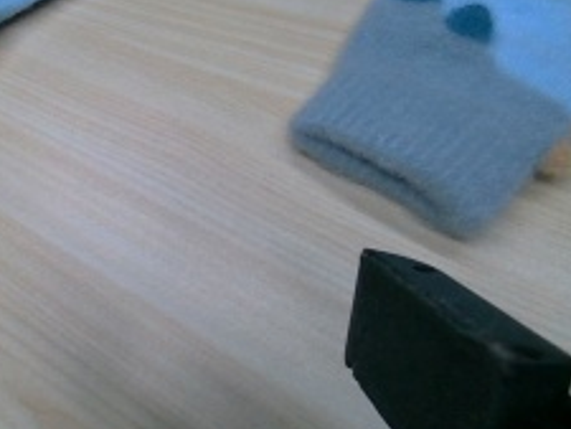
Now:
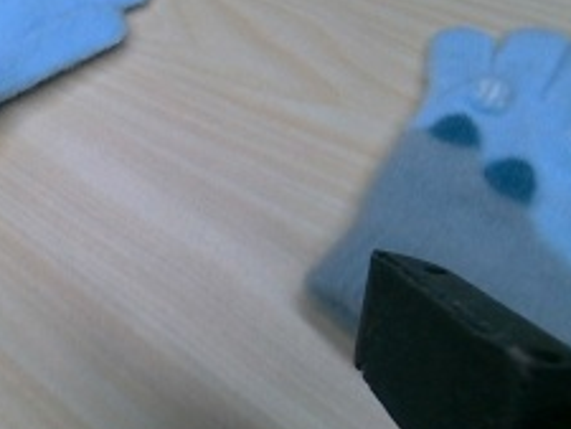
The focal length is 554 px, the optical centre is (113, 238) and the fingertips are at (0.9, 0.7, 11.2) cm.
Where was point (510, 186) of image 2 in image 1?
[469, 27]
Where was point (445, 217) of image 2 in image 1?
[413, 63]
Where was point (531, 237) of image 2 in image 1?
[492, 68]
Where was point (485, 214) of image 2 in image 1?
[449, 56]
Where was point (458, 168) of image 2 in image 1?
[421, 21]
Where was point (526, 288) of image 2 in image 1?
[489, 106]
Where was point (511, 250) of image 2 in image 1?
[474, 80]
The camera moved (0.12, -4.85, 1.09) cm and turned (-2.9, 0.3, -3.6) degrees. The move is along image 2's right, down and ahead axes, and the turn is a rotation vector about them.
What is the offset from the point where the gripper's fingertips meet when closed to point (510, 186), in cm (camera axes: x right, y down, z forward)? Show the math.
Match in image 1: (469, 27)
Lens distortion: small
Without the rotation = (469, 27) rotated by (2.9, -0.3, 3.6) degrees = (486, 18)
Shift in y = 18 − 186 = -168 px
Pixels from centre = 18 − 238 = -220 px
Depth = (focal length × move down − pixels from centre × move ahead) ÷ shift = (554 × (-4.85) − (-220) × 1.09) ÷ (-168) = (-2686.9 − (-239.8)) ÷ (-168) = -2447.1 ÷ (-168) = 14.6 cm
Right of the camera = (x − centre x) × depth ÷ focal length = (510 − 113) × 14.6 ÷ 554 = 10.5 cm
Down from the camera = (y − centre y) × depth ÷ focal length = (186 − 238) × 14.6 ÷ 554 = -1.4 cm
Offset = (right, down, depth) − fingertips = (10.5, -1.4, 14.6) − (0.9, 0.7, 11.2) = (9.6, -2.1, 3.4) cm
Between the fingers? no
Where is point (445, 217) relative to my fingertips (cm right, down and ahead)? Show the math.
Match in image 1: (413, 63)
Lens distortion: small
Without the rotation = (413, 63) rotated by (2.9, -0.3, 3.6) degrees = (426, 52)
Shift in y = 52 − 217 = -165 px
Pixels from centre = 52 − 238 = -186 px
Depth = (focal length × move down − pixels from centre × move ahead) ÷ shift = (554 × (-4.85) − (-186) × 1.09) ÷ (-165) = (-2686.9 − (-202.74)) ÷ (-165) = -2484.16 ÷ (-165) = 15.1 cm
Right of the camera = (x − centre x) × depth ÷ focal length = (445 − 113) × 15.1 ÷ 554 = 9.0 cm
Down from the camera = (y − centre y) × depth ÷ focal length = (217 − 238) × 15.1 ÷ 554 = -0.6 cm
Offset = (right, down, depth) − fingertips = (9.0, -0.6, 15.1) − (0.9, 0.7, 11.2) = (8.1, -1.3, 3.9) cm
Between the fingers? no
